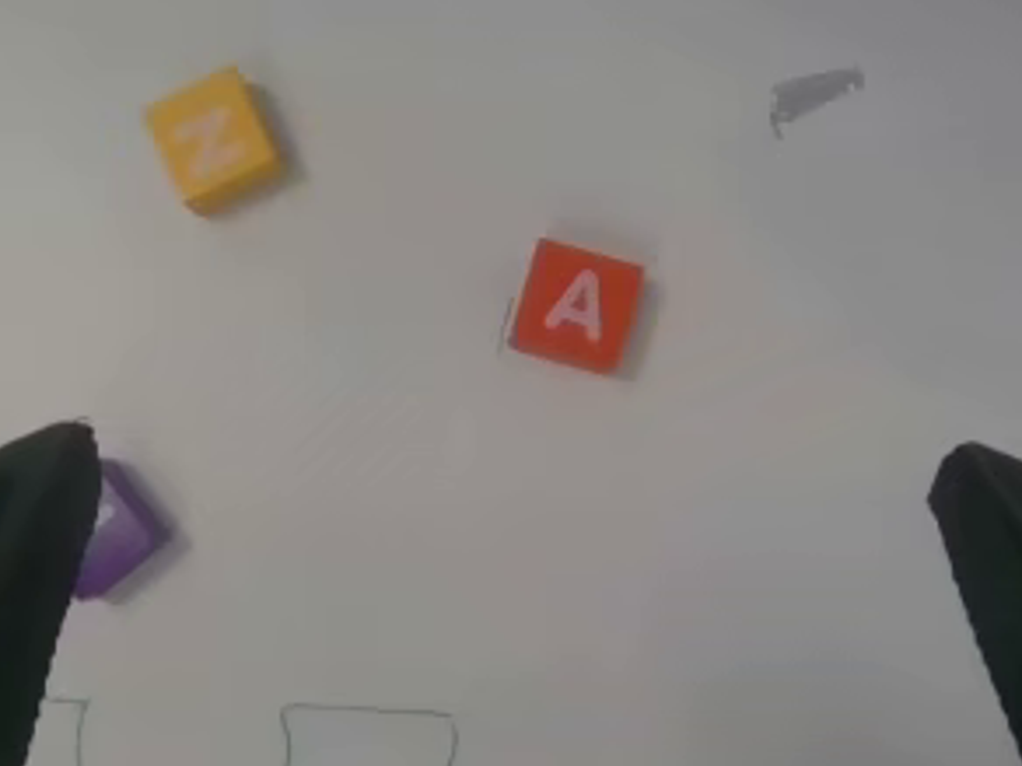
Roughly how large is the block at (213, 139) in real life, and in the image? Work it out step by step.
Actual size: about 3.2 cm
Endpoints: (189, 90), (241, 193)
Apparent size = sqrt((241 - 189)^2 + (193 - 90)^2) = 115 px
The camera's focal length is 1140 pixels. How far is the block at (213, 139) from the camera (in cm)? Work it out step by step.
Distance = focal length * actual size / apparent size = 1140 * 3.2 / 115 = 31.7 cm
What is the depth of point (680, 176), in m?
0.322
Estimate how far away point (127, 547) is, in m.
0.319
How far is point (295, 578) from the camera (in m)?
0.331
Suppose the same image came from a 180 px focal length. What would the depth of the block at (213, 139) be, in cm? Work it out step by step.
Distance = focal length * actual size / apparent size = 180 * 3.2 / 115 = 5.0 cm
